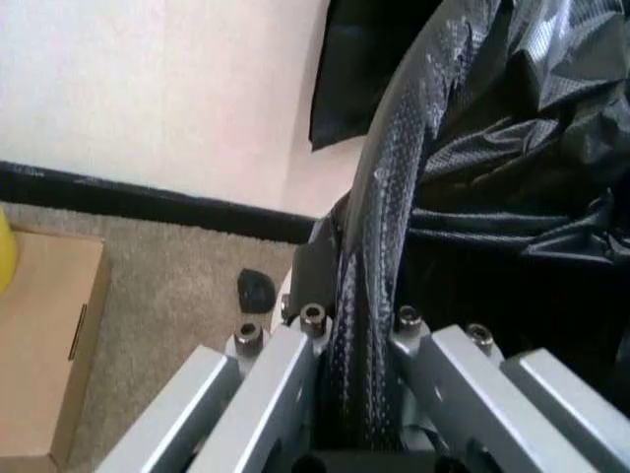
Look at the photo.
The segment joining the spot at (30, 313) and the bag at (379, 256) has a length of 0.389 metres.
The camera's distance to the spot at (249, 253) comes out to 0.538 metres.
The bag at (379, 256) has a depth from the camera of 0.091 metres.
Depth-wise, of the spot at (293, 399) and the spot at (247, 114), the nearer is the spot at (293, 399).
Measured from the camera, the closer of the spot at (66, 411) and the spot at (367, 359) is the spot at (367, 359).
Along the camera's viewing axis, the spot at (30, 313) is 0.322 metres out.
Measured in 3D, the distance from the spot at (66, 411) to the spot at (249, 253) is 0.287 metres.
The distance between the lens and the spot at (249, 108) is 0.415 metres.
